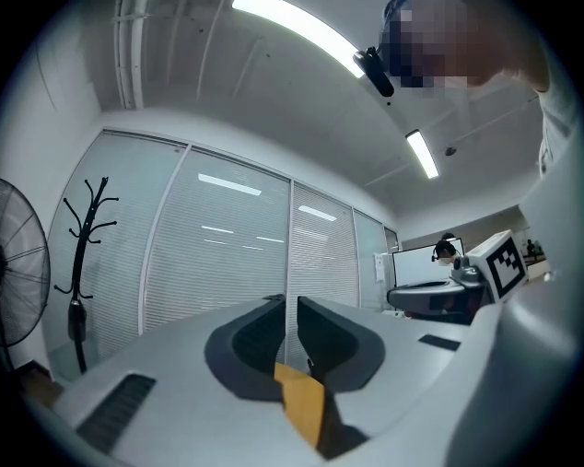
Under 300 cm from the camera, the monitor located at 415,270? Yes.
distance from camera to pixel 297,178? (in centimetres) 152.9 cm.
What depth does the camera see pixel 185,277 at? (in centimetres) Depth: 76.9 cm.
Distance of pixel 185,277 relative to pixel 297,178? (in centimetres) Close to 142.9 cm.
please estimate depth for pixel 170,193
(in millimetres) It's 819 mm away.
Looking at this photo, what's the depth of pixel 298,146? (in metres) 1.727 m from the camera.
